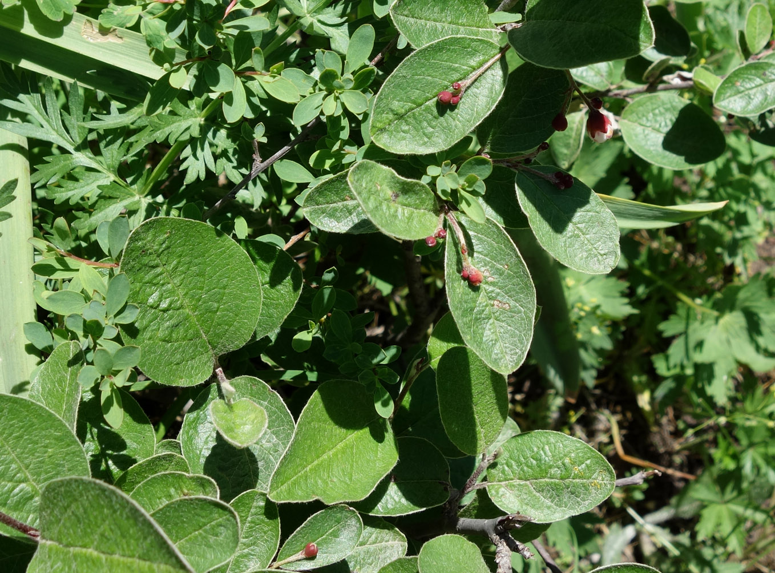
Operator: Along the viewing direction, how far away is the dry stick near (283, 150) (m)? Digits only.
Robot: 0.252
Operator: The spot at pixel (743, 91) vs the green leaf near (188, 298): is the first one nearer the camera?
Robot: No
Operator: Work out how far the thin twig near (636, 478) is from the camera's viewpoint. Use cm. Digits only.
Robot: 23.8
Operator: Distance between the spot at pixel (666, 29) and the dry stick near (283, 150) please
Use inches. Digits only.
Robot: 6.7
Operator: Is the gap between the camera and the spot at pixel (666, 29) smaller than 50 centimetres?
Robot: Yes
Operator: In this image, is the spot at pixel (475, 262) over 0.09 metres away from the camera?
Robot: Yes
